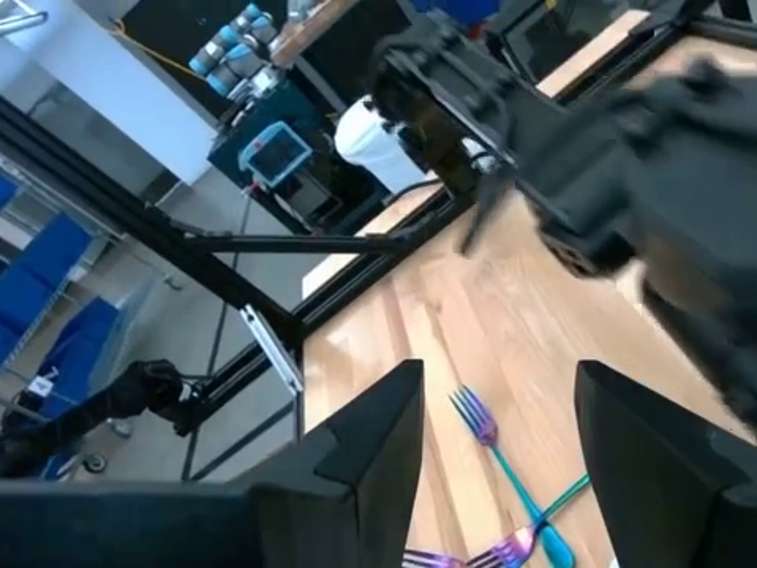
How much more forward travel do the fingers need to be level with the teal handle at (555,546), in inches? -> 7.7 in
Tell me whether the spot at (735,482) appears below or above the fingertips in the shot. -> below
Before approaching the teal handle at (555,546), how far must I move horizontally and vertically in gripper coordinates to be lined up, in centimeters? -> 6.6 cm right, 26.1 cm down
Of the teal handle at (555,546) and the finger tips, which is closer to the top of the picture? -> the finger tips
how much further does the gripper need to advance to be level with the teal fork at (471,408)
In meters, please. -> 0.349 m
